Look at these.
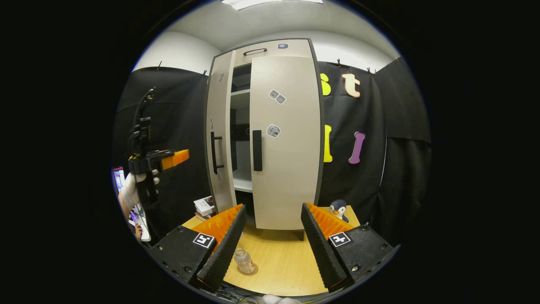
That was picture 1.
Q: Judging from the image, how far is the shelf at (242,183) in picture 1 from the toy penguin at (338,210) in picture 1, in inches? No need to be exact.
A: approximately 20 inches
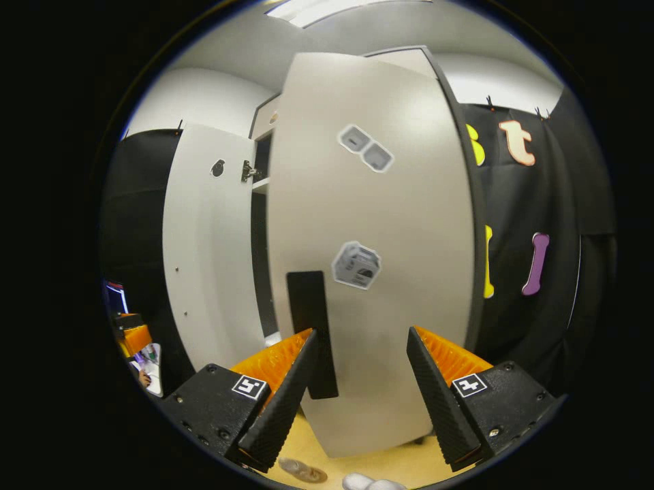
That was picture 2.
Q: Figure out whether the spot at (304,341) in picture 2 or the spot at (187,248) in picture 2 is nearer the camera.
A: the spot at (304,341) in picture 2
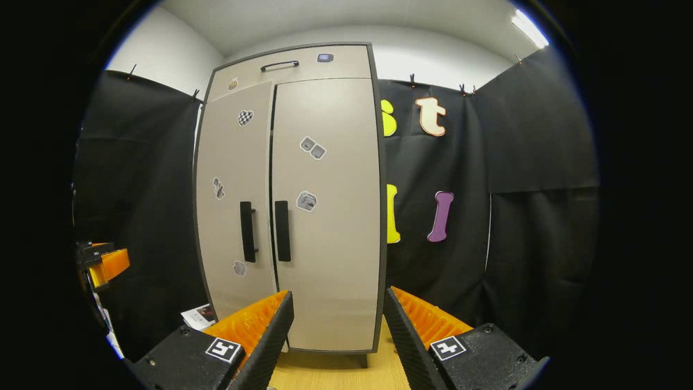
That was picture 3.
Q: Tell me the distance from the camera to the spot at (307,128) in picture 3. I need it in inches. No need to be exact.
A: approximately 18 inches
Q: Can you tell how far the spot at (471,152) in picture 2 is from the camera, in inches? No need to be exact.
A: approximately 8 inches
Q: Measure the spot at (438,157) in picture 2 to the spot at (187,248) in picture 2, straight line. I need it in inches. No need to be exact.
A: approximately 19 inches
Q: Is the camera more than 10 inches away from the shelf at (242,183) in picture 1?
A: yes
